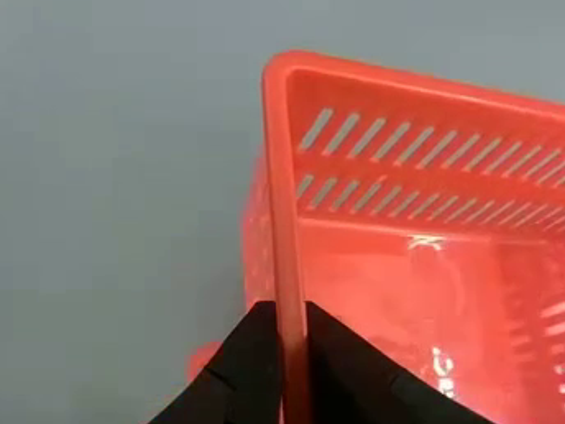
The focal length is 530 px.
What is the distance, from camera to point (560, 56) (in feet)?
0.900

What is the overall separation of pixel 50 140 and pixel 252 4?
0.392ft

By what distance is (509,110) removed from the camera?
0.141 m

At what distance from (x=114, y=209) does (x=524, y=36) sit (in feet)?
0.712

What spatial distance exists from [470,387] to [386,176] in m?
0.075

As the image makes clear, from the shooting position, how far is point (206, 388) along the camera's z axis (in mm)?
69

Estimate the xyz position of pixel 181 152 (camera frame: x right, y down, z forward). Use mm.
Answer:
(-49, -29, 260)

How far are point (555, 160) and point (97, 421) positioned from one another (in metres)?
0.218

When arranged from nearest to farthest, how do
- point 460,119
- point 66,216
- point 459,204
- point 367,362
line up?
point 367,362
point 460,119
point 459,204
point 66,216

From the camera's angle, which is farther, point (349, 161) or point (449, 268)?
point (449, 268)

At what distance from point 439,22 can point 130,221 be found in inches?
7.05

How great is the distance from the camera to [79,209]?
254 millimetres

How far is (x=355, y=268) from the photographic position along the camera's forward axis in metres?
0.176

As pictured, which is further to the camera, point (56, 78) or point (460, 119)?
point (56, 78)

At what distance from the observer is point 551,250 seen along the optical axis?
0.665ft

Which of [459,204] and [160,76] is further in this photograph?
[160,76]

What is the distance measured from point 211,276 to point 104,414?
8.3cm

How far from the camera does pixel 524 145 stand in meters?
0.154

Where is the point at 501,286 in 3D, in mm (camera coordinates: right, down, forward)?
(77, 26, 192)

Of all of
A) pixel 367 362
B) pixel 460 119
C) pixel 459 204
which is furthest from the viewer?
pixel 459 204

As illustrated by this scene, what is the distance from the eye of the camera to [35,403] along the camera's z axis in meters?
0.243

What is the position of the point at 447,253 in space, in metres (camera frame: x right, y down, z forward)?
(0.057, 0.015, 0.189)

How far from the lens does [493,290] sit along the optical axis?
19.1 centimetres
